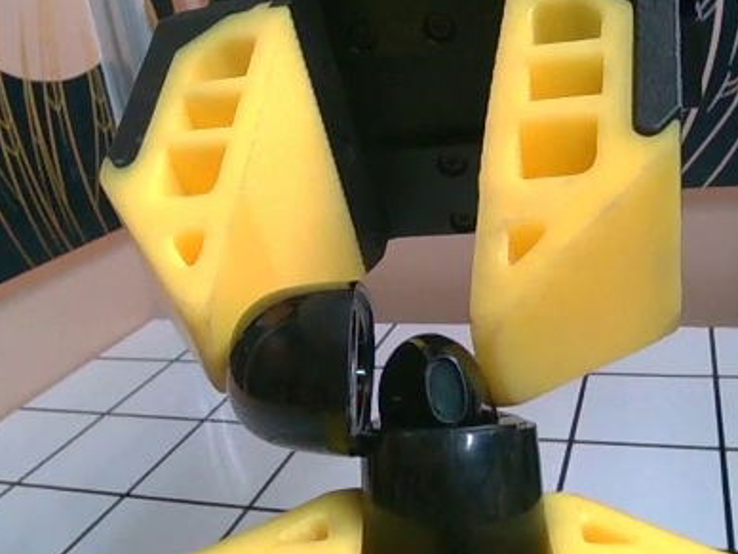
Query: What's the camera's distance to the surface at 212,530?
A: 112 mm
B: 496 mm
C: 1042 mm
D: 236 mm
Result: B: 496 mm
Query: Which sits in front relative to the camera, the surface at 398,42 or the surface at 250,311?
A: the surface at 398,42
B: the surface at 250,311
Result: B: the surface at 250,311
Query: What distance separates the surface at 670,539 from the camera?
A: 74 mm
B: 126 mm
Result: A: 74 mm
